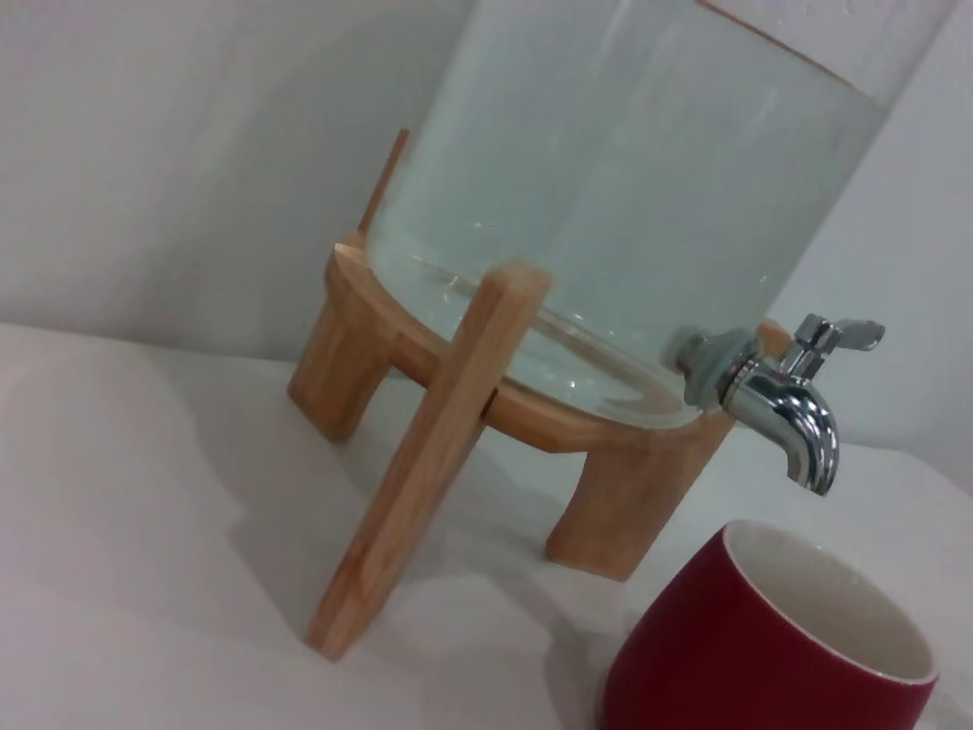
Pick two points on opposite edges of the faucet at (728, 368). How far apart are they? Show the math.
Physical size: about 5.2 cm
Endpoints: (668, 348), (825, 401)
Apparent size = sqrt((825 - 668)^2 + (401 - 348)^2) = 166 px
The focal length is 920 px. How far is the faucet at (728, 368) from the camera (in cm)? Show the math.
Depth = focal length * physical size / apparent size = 920 * 5.2 / 166 = 28.8 cm
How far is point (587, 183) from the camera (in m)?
0.284
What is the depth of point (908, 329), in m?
0.724
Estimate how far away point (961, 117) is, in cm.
61.1
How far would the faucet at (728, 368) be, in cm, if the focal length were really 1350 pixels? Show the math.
Depth = focal length * physical size / apparent size = 1350 * 5.2 / 166 = 42.3 cm
